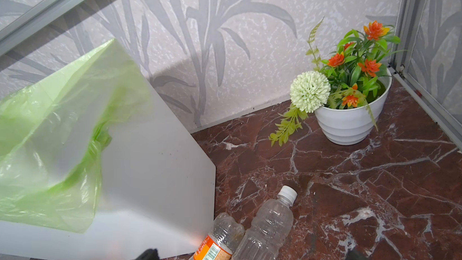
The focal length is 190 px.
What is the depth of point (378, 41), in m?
0.254
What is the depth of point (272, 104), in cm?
56.7
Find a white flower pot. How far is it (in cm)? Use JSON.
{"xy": [346, 126], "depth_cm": 33.4}
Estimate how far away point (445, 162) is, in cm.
31.5
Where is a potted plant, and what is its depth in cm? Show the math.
Pixel: (342, 91)
Edges: (299, 74), (384, 102)
Size in the image = sqrt((384 - 299)^2 + (102 - 74)^2) = 89 px
Actual size: about 14.2 cm
Distance = focal length * actual size / size in the image = 190 * 14.2 / 89 = 30.3 cm
